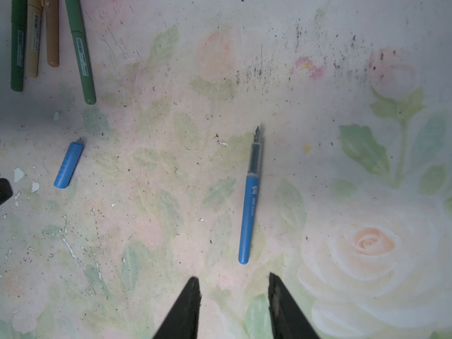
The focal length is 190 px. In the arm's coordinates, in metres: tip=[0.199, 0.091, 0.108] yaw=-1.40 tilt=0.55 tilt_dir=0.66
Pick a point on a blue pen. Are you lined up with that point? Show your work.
Blue pen: pixel (247, 211)
Spot straight below the gripper: (257, 232)
Gap right in the picture ≈ -0.008 m
Gap up in the picture ≈ 0.021 m
Picture right, in the arm's axes = (cos(yaw), sin(yaw)) = (cos(-1.40), sin(-1.40)) = (0.170, -0.985)
Picture up, in the arm's axes = (-sin(yaw), cos(yaw)) = (0.985, 0.170)
Move = gap right × picture right + gap up × picture up = -0.008 × (0.170, -0.985) + 0.021 × (0.985, 0.170) = (0.019, 0.011) m
New position = tip + move = (0.199, 0.091) + (0.019, 0.011) = (0.218, 0.102) m
Distance to move = √(0.019² + 0.011²) = 0.022 m
Lined up (within 0.02 m)? 0.022 ≥ 0.02, so no
